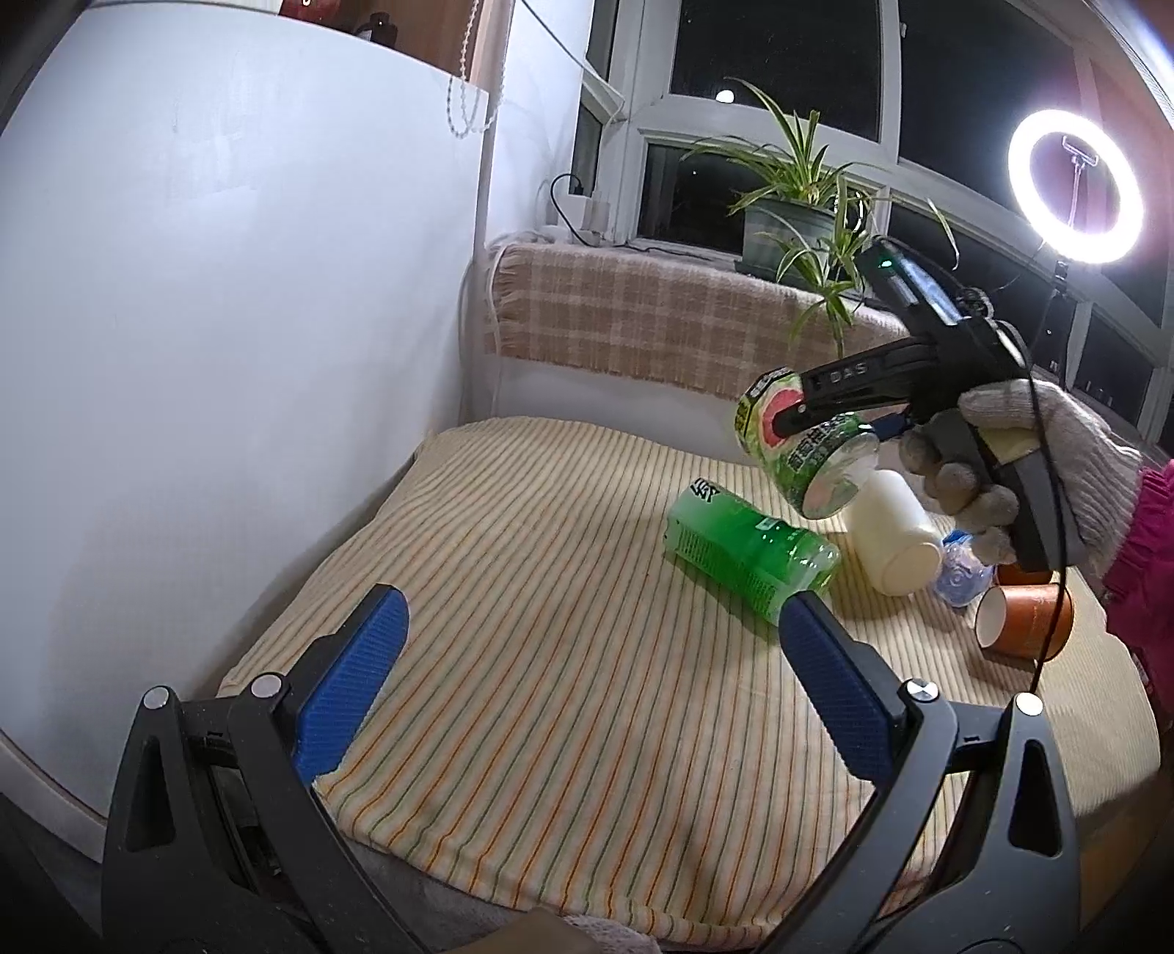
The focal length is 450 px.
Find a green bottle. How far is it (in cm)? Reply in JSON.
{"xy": [756, 555], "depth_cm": 27.0}
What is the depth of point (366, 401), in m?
0.373
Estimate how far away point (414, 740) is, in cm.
18.4
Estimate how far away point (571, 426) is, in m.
0.516
